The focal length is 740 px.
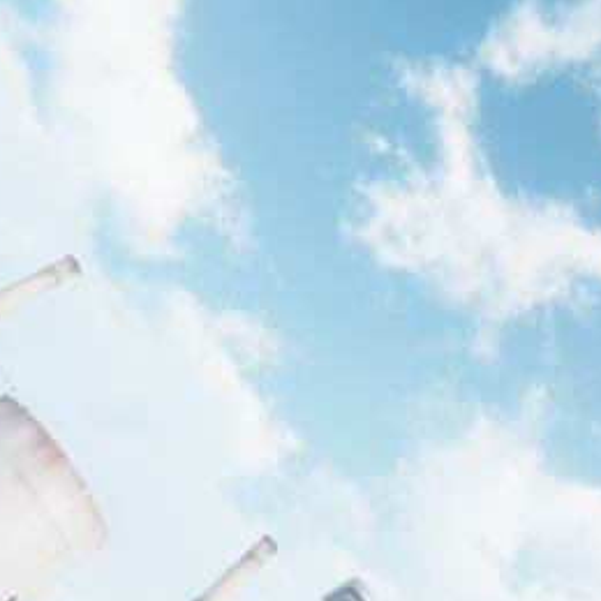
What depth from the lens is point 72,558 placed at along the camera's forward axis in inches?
2043

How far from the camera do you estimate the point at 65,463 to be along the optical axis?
50.5m

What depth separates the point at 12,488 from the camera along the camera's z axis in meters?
48.8

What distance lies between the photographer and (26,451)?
5001 cm

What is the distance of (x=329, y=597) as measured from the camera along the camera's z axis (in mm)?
11551

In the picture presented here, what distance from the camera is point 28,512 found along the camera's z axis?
48924mm

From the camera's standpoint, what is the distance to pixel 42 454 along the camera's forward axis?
1976 inches
